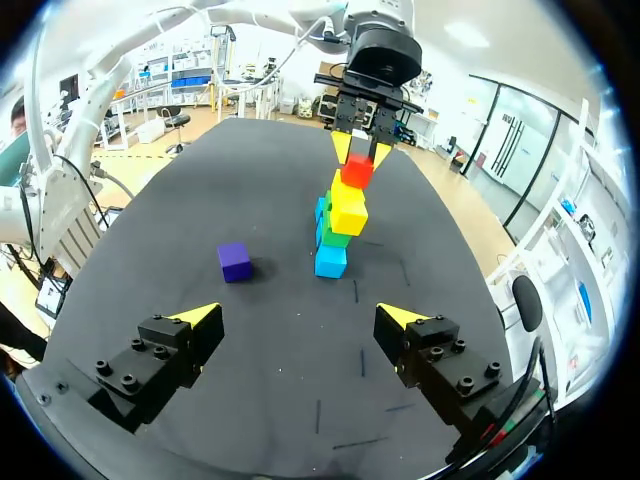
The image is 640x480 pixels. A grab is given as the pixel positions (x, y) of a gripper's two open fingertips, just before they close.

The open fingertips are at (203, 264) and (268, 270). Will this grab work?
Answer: Yes

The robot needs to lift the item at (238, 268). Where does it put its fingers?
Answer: [[212, 271], [256, 261]]

